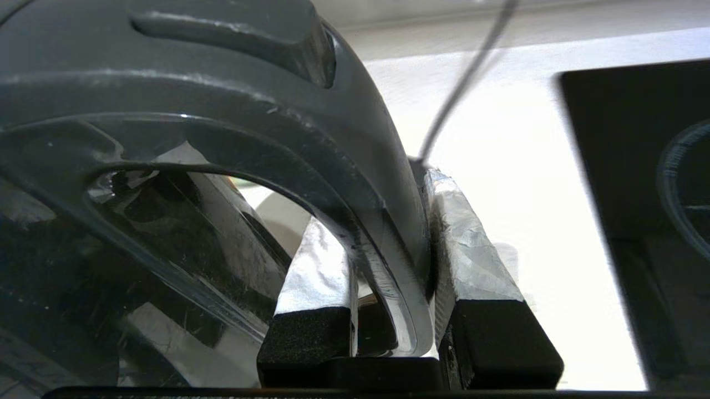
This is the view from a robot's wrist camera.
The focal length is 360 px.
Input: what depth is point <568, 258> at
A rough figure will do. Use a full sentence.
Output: The estimated depth of point <568, 258> from the camera is 33 centimetres.
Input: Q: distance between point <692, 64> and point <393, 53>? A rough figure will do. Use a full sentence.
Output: A string stretched from point <692, 64> to point <393, 53> would measure 33 centimetres.
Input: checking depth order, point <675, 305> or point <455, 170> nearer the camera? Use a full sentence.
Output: Comparing how far point <675, 305> and point <455, 170> are from the camera, the nearer is point <675, 305>.
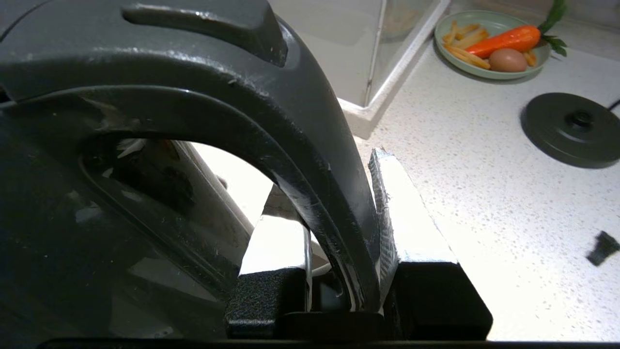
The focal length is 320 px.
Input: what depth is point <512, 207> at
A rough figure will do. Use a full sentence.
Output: The estimated depth of point <512, 207> from the camera is 41 centimetres.
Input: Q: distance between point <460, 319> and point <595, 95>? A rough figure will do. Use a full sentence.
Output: A string stretched from point <460, 319> to point <595, 95> would measure 66 centimetres.
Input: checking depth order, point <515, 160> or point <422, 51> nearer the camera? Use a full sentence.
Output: Comparing how far point <515, 160> and point <422, 51> are from the camera, the nearer is point <515, 160>.
